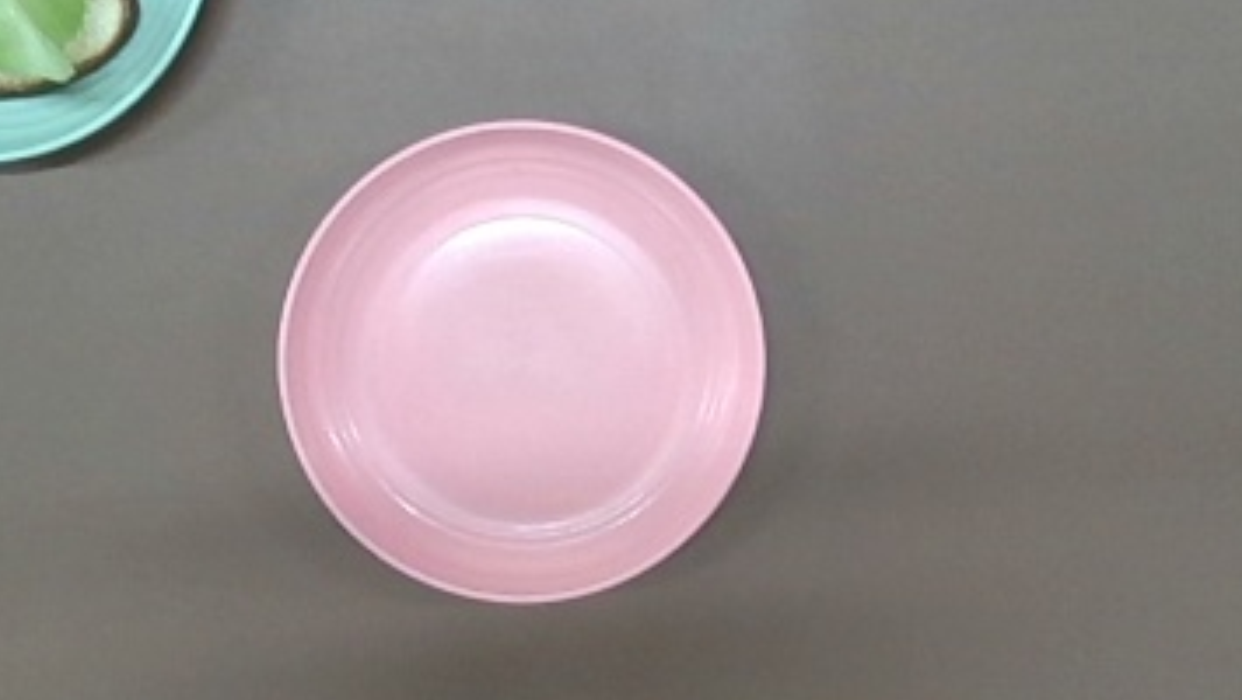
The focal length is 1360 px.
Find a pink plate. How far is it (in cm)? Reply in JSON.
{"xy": [523, 348], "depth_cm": 57.5}
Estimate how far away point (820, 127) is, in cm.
56.7
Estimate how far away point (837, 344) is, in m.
0.578
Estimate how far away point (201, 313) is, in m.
0.573
